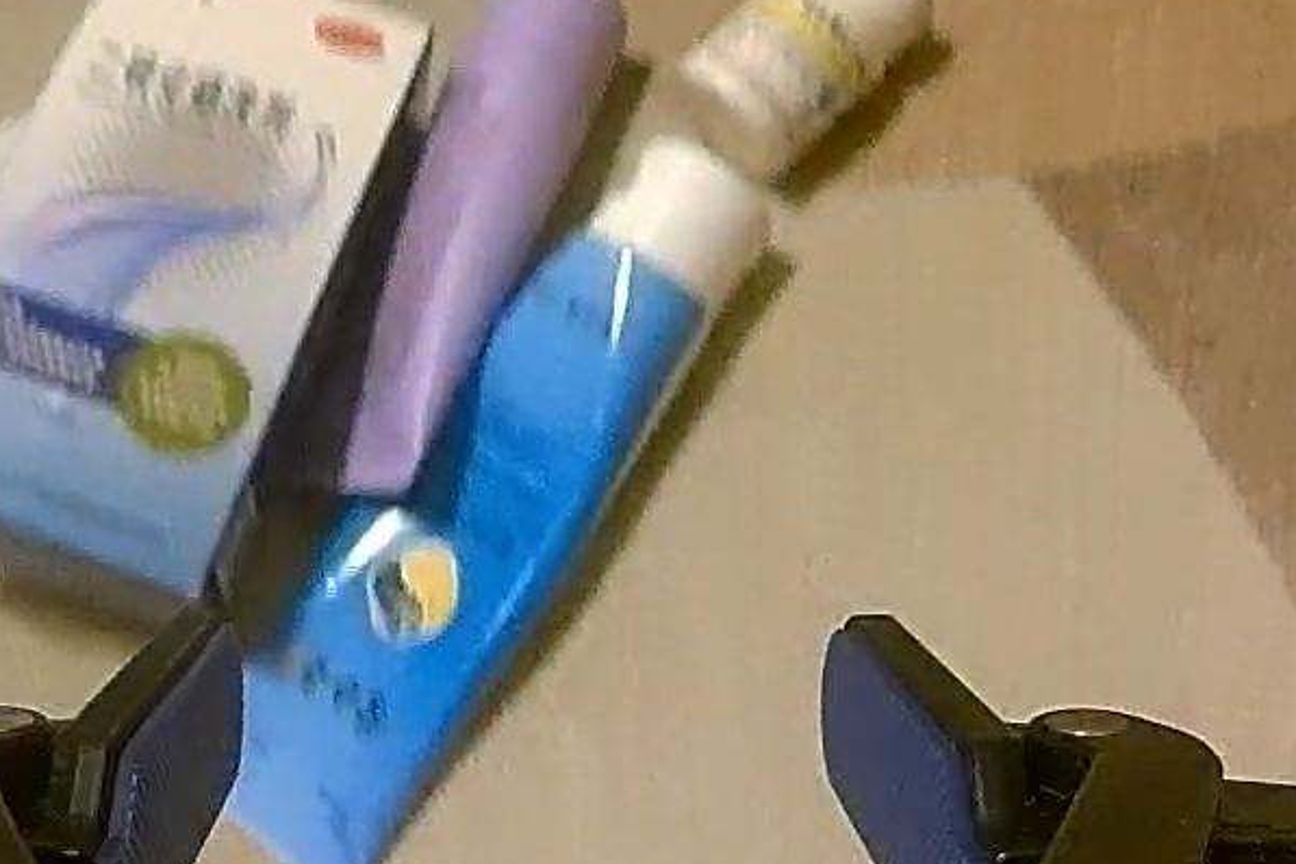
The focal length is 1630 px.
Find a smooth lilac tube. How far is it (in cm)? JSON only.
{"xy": [541, 57], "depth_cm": 30.6}
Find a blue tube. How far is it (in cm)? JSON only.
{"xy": [433, 585], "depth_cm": 27.1}
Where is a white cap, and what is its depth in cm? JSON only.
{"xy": [687, 213], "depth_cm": 27.8}
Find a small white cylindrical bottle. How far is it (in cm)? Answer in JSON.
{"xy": [819, 37], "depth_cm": 29.1}
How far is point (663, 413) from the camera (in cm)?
28.6
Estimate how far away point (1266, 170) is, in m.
0.276
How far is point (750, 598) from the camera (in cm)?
26.2
